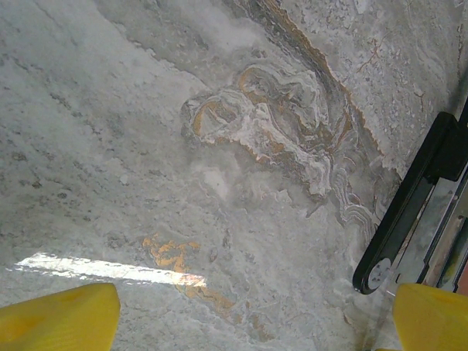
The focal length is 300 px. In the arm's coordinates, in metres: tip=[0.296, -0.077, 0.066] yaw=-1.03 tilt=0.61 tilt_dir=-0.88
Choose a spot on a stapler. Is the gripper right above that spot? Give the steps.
Stapler: at (418, 201)
Going straight down, the gripper lands at: (184, 228)
Error right in the picture ≈ 0.179 m
Error up in the picture ≈ -0.028 m (measured parallel to the ground, though from here the point appears above the landing spot)
Picture right, in the arm's axes = (cos(yaw), sin(yaw)) = (cos(-1.03), sin(-1.03)) = (0.515, -0.857)
Picture up, in the arm's axes = (-sin(yaw), cos(yaw)) = (0.857, 0.515)
Move = error right × picture right + error up × picture up = 0.179 × (0.515, -0.857) + (-0.028) × (0.857, 0.515) = (0.068, -0.168) m
New position = tip + move = (0.296, -0.077) + (0.068, -0.168) = (0.364, -0.245) m
Length of the move = √(0.068² + (-0.168)²) = 0.181 m
Lined up (within 0.02 m)? 0.181 ≥ 0.02, so no
